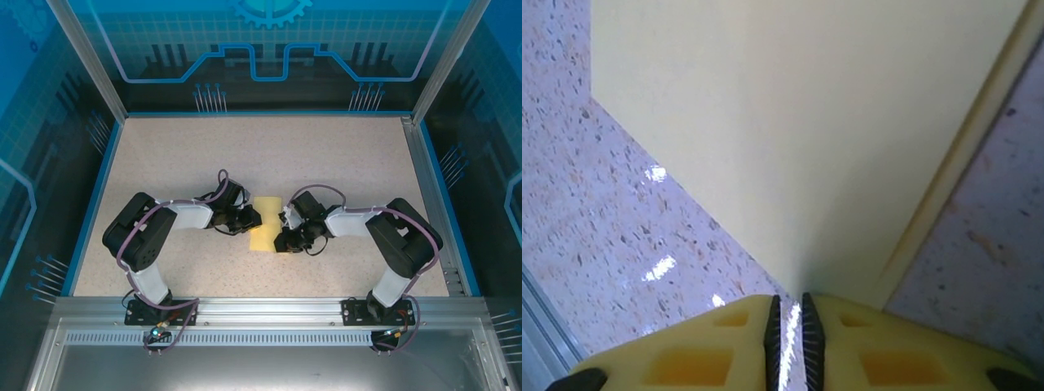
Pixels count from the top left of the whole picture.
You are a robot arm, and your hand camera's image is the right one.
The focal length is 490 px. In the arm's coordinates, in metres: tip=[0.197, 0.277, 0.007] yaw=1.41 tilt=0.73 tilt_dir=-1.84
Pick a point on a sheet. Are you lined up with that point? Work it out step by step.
Sheet: pixel (836, 23)
Going straight down, the gripper lands at: (804, 310)
Offset right in the picture ≈ 0.007 m
Offset up in the picture ≈ 0.056 m
Picture right, in the arm's axes = (cos(yaw), sin(yaw)) = (cos(1.41), sin(1.41)) = (0.160, 0.987)
Picture up, in the arm's axes = (-sin(yaw), cos(yaw)) = (-0.987, 0.160)
Move = offset right × picture right + offset up × picture up = 0.007 × (0.160, 0.987) + 0.056 × (-0.987, 0.160) = (-0.054, 0.016) m
Goal = tip + move = (0.197, 0.277) + (-0.054, 0.016) = (0.143, 0.293) m
Distance to move = √((-0.054)² + 0.016²) = 0.056 m
Lined up (within 0.02 m)? 0.056 ≥ 0.02, so no
